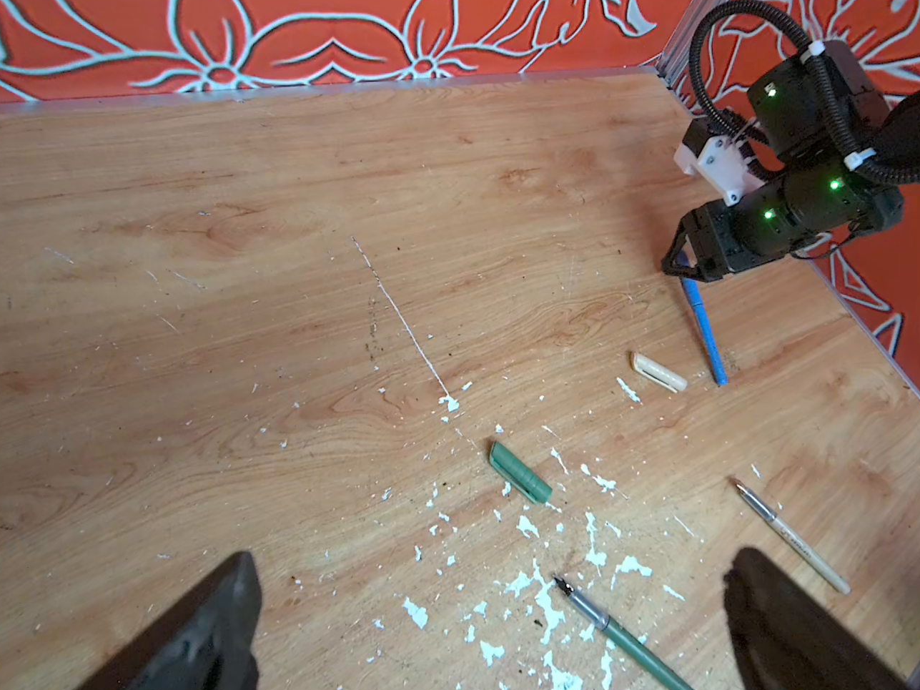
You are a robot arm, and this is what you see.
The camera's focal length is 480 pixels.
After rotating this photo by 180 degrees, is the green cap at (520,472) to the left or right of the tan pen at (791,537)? right
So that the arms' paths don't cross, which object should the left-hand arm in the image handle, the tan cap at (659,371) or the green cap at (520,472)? the green cap
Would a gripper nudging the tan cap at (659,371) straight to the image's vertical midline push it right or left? left
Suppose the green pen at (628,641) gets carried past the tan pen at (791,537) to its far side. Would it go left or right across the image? right
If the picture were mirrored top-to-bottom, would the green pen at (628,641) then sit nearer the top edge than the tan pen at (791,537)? yes
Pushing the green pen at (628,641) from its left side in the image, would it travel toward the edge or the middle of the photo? the edge
